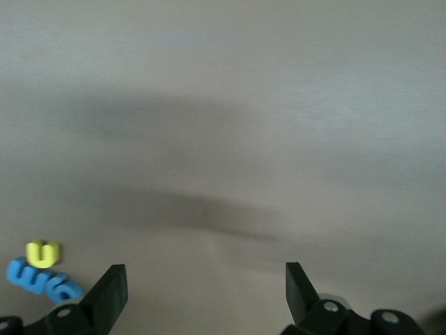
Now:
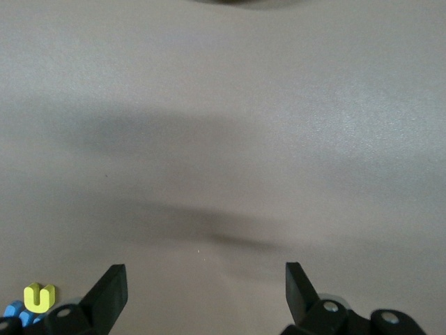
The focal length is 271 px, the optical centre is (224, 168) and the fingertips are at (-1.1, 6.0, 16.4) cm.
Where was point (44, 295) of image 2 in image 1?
[48, 251]
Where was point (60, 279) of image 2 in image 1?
[63, 237]
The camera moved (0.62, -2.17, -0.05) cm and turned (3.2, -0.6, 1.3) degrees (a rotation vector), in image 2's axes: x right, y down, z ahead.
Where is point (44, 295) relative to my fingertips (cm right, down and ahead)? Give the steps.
Same point in image 1: (48, 251)
Lens distortion: small
Without the rotation = (48, 251) rotated by (-3.2, 0.6, -1.3) degrees = (51, 271)
Parallax in y = 271 − 295 = -24 px
Pixels from centre = 271 − 168 = 103 px
Depth = (focal length × move down − pixels from centre × move ahead) / parallax = (271 × (-2.17) − 103 × (-0.05)) / (-24) = (-588.07 − (-5.15)) / (-24) = -582.92 / (-24) = 24.3 cm
Right of the camera ≈ -16.3 cm
Down from the camera ≈ 11.5 cm
Offset = (right, down, depth) − fingertips = (-16.3, 11.5, 24.3) − (-1.1, 6.0, 16.4) = (-15.2, 5.5, 7.9) cm
Would the fingertips close on that exact spot? no
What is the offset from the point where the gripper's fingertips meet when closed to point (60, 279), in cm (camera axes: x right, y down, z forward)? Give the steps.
Same point in image 1: (63, 237)
Lens distortion: small, but the parallax is too slight for a reliable depth
Depth by eye ≈ 24.2 cm
Right of the camera ≈ -14.9 cm
Down from the camera ≈ 10.1 cm
Offset = (right, down, depth) − fingertips = (-14.9, 10.1, 24.2) − (-1.1, 6.0, 16.4) = (-13.8, 4.1, 7.8) cm
Would the fingertips close on that exact spot? no
